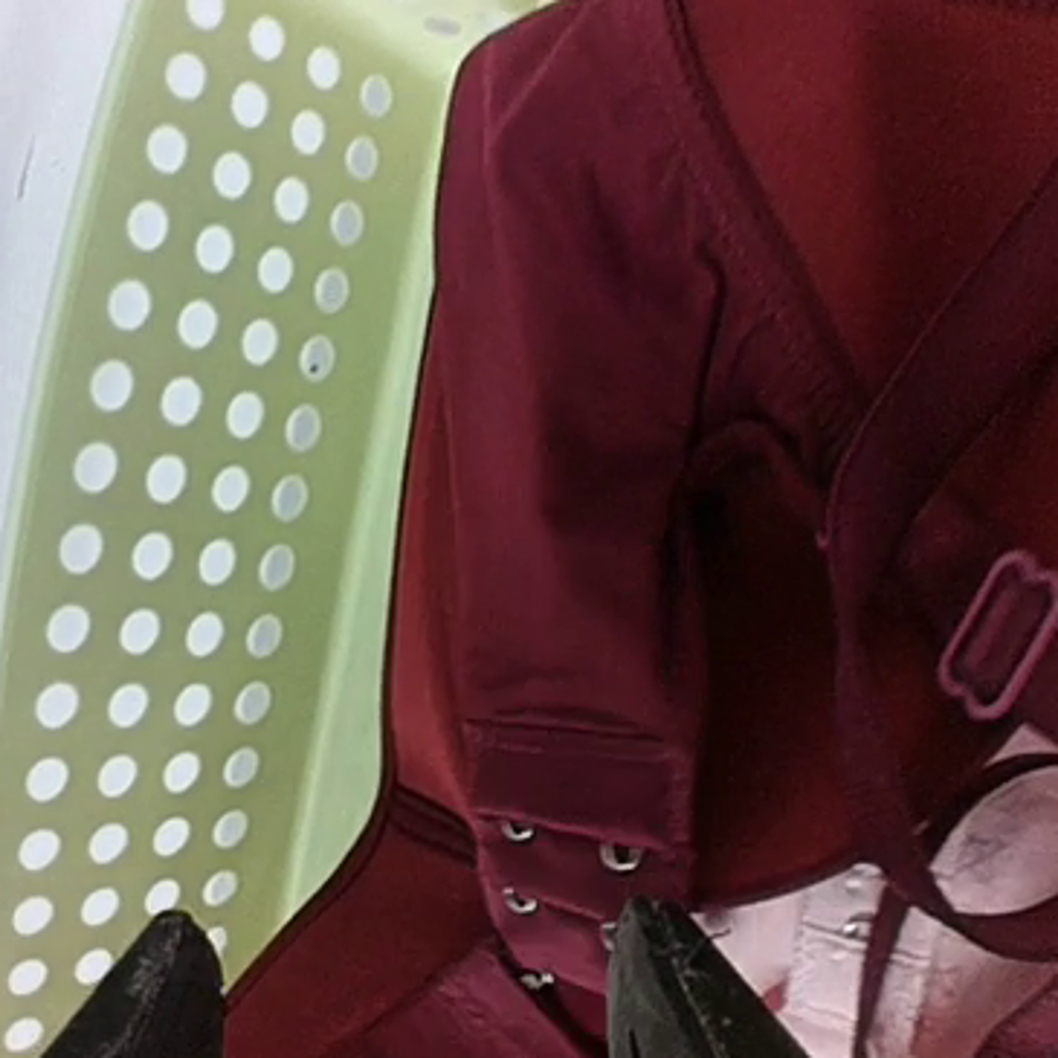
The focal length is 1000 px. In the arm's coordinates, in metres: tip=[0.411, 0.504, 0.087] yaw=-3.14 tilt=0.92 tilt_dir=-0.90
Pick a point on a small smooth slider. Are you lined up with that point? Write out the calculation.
Small smooth slider: at (1007, 627)
Spot straight below the gripper: (583, 892)
Offset right in the picture ≈ 0.056 m
Offset up in the picture ≈ 0.031 m
Picture right, in the arm's axes = (cos(yaw), sin(yaw)) = (cos(-3.14), sin(-3.14)) = (-1.000, -0.002)
Picture up, in the arm's axes = (-sin(yaw), cos(yaw)) = (0.002, -1.000)
Move = offset right × picture right + offset up × picture up = 0.056 × (-1.000, -0.002) + 0.031 × (0.002, -1.000) = (-0.056, -0.031) m
New position = tip + move = (0.411, 0.504) + (-0.056, -0.031) = (0.355, 0.473) m
Length of the move = √((-0.056)² + (-0.031)²) = 0.064 m
Lined up (within 0.02 m)? 0.064 ≥ 0.02, so no
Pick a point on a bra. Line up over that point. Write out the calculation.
Bra: at (723, 482)
Spot straight below the gripper: (583, 892)
Offset right in the picture ≈ 0.019 m
Offset up in the picture ≈ 0.052 m
Picture right, in the arm's axes = (cos(yaw), sin(yaw)) = (cos(-3.14), sin(-3.14)) = (-1.000, -0.002)
Picture up, in the arm's axes = (-sin(yaw), cos(yaw)) = (0.002, -1.000)
Move = offset right × picture right + offset up × picture up = 0.019 × (-1.000, -0.002) + 0.052 × (0.002, -1.000) = (-0.019, -0.052) m
New position = tip + move = (0.411, 0.504) + (-0.019, -0.052) = (0.392, 0.452) m
Length of the move = √((-0.019)² + (-0.052)²) = 0.055 m
Already lined up (within 0.02 m)? 0.055 ≥ 0.02, so no
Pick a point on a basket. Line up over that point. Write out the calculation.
Basket: at (172, 424)
Spot straight below the gripper: (583, 892)
Offset right in the picture ≈ -0.081 m
Offset up in the picture ≈ 0.075 m
Picture right, in the arm's axes = (cos(yaw), sin(yaw)) = (cos(-3.14), sin(-3.14)) = (-1.000, -0.002)
Picture up, in the arm's axes = (-sin(yaw), cos(yaw)) = (0.002, -1.000)
Move = offset right × picture right + offset up × picture up = -0.081 × (-1.000, -0.002) + 0.075 × (0.002, -1.000) = (0.081, -0.075) m
New position = tip + move = (0.411, 0.504) + (0.081, -0.075) = (0.492, 0.429) m
Length of the move = √(0.081² + (-0.075)²) = 0.110 m
Already lined up (within 0.02 m)? 0.110 ≥ 0.02, so no
